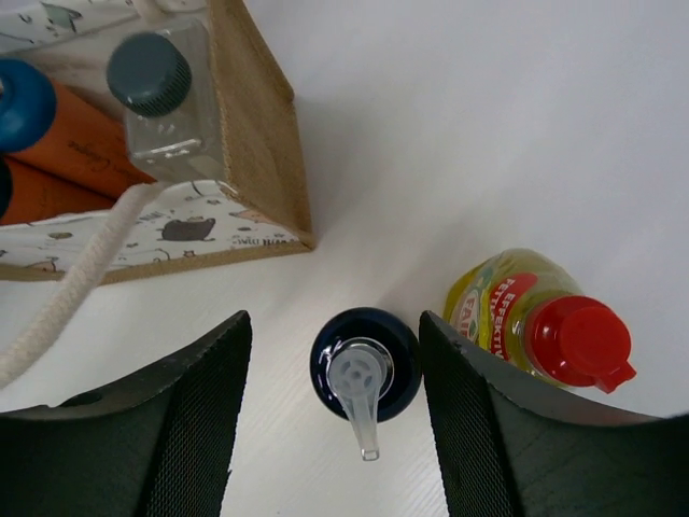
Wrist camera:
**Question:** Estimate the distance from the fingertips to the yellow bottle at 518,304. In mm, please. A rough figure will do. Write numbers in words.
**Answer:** Seventy-one millimetres

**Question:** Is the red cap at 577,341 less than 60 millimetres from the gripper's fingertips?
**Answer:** No

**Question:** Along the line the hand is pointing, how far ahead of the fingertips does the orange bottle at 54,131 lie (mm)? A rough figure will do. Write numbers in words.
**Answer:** One hundred forty-seven millimetres

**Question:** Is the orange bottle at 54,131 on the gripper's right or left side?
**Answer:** Left

